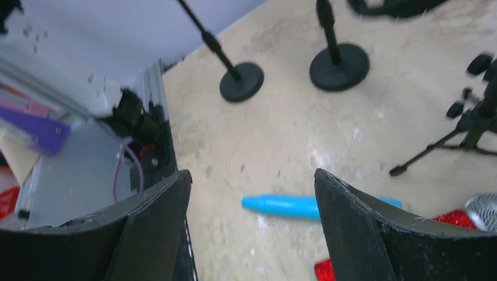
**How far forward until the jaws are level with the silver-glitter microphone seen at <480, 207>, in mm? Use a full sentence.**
The approach depth from the fingertips to the silver-glitter microphone seen at <480, 207> is about 52 mm.

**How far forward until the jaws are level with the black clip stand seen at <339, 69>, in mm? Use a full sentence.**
The approach depth from the fingertips to the black clip stand seen at <339, 69> is about 334 mm.

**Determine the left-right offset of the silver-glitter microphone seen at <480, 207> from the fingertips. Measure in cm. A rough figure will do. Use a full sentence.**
Laterally, the silver-glitter microphone seen at <480, 207> lies away from the gripper tips by 25 cm to the right.

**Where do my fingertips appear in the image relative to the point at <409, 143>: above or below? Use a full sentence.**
In the image, the fingertips are below the point at <409, 143>.

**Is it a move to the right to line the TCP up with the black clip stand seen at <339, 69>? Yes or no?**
yes

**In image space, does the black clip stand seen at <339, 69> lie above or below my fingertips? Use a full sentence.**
The black clip stand seen at <339, 69> appears above the fingertips in the 2D image.

